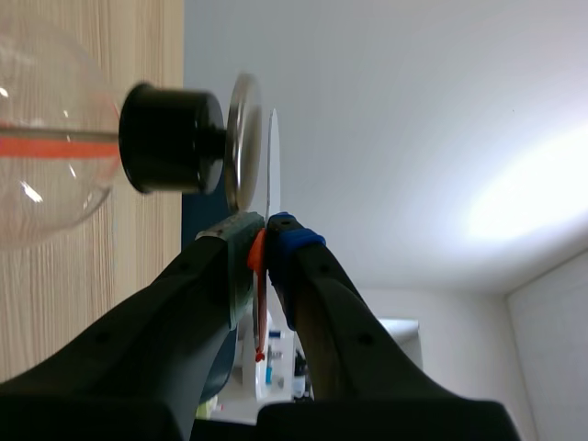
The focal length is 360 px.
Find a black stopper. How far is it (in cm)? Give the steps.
Location: (172, 135)
Opposite edges: (119, 138), (225, 138)
Size in pixels = 225 - 119 = 106 px
Physical size ≈ 3.3 cm
Distance from the camera = focal length × physical size / size in pixels = 360 × 3.3 / 106 = 11.2 cm
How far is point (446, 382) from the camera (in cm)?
247.7
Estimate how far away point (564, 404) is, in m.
2.140
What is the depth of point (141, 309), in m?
0.071
